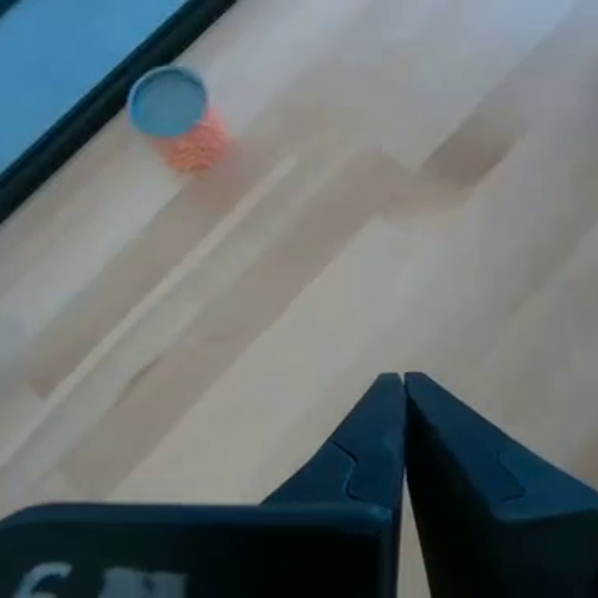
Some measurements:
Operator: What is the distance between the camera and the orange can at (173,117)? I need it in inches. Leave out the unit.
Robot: 16.5
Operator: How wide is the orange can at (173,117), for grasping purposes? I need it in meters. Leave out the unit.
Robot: 0.057
